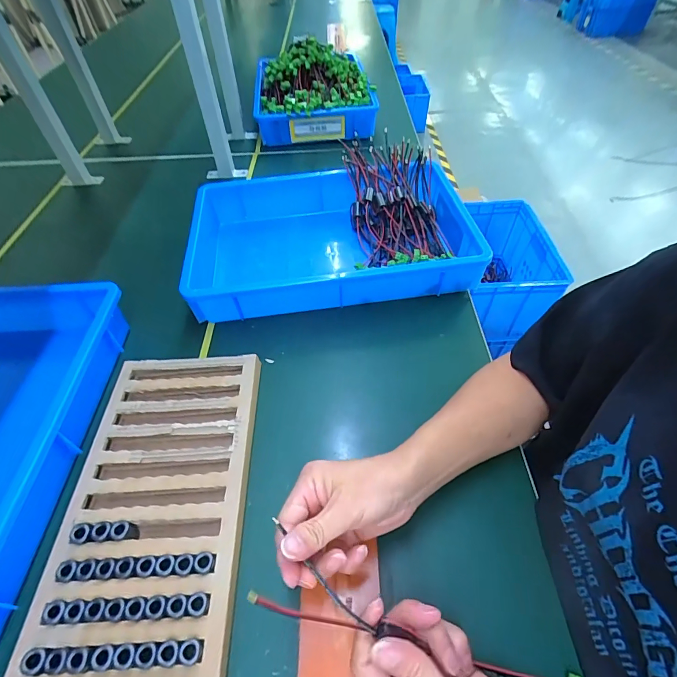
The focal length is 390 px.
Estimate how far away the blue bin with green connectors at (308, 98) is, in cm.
86.9
